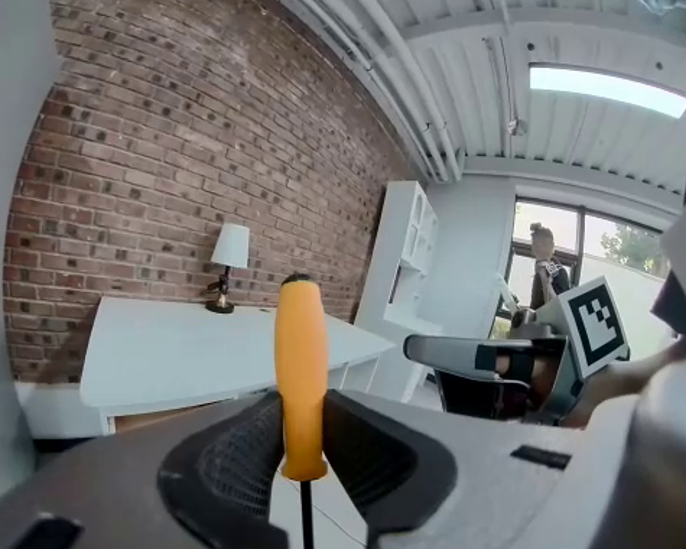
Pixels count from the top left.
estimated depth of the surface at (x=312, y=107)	117.0 cm.
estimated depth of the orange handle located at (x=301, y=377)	9.2 cm.
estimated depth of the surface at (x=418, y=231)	201.5 cm.
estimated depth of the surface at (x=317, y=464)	8.6 cm.
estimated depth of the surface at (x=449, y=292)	276.7 cm.
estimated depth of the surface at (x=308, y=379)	9.2 cm.
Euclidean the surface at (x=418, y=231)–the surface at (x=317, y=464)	211.1 cm.
